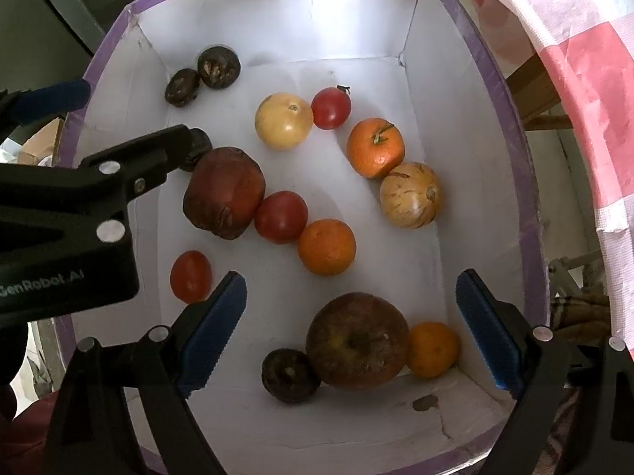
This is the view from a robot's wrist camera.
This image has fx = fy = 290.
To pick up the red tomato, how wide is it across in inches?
1.4 inches
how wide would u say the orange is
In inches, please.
1.7 inches
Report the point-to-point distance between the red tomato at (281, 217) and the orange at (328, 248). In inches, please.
1.5 inches
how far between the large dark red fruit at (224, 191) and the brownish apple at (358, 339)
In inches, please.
4.9 inches
